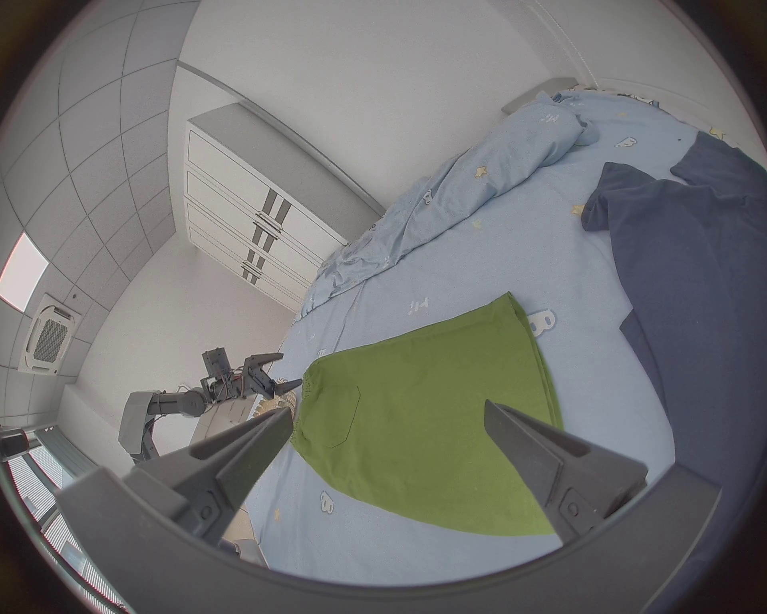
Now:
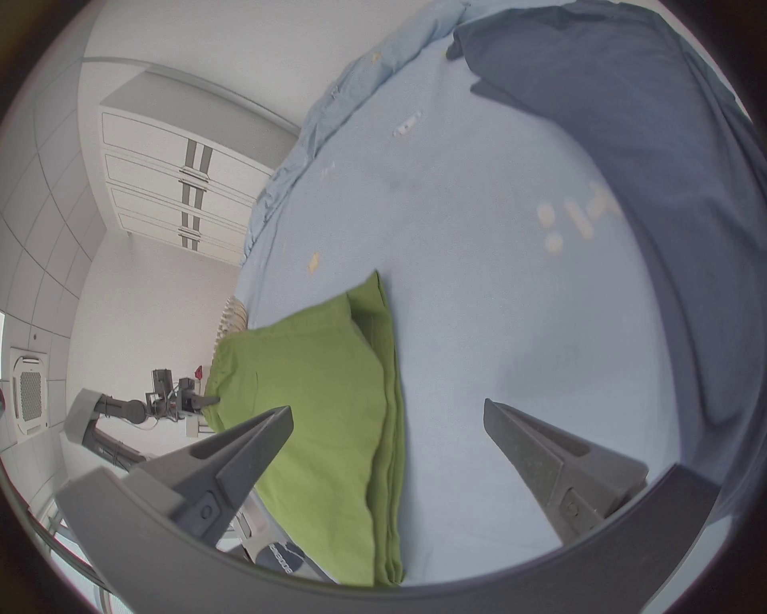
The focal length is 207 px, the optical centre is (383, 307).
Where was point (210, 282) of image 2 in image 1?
[260, 317]
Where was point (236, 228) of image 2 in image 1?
[298, 279]
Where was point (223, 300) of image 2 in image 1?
[267, 337]
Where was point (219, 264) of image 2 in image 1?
[273, 304]
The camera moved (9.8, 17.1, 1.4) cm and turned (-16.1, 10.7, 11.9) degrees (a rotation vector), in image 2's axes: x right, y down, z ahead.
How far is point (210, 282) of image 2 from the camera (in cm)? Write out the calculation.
In image 1: (260, 317)
Lens distortion: too large to triangulate
Depth by eye ~ 203.3 cm
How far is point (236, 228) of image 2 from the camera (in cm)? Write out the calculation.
In image 1: (298, 279)
Lens distortion: too large to triangulate
Depth by eye ~ 158.0 cm
